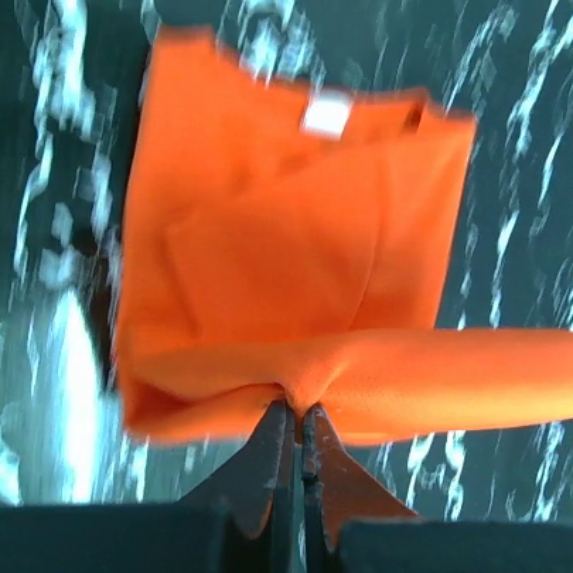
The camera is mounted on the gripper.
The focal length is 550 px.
Prompt: The orange t-shirt at pixel <287, 248> is how far from the camera? Reply in plain English.
Response: The orange t-shirt at pixel <287, 248> lies at roughly 316 millimeters from the camera.

Prompt: I want to know how far the small white label at pixel <328, 109> is from the camera. Reply in plain English.
Response: From where the picture was taken, the small white label at pixel <328, 109> is about 317 millimeters away.

Prompt: From this photo, how wide is the small white label at pixel <328, 109>? Reply in plain English.
Response: The real-world width of the small white label at pixel <328, 109> is close to 24 millimeters.

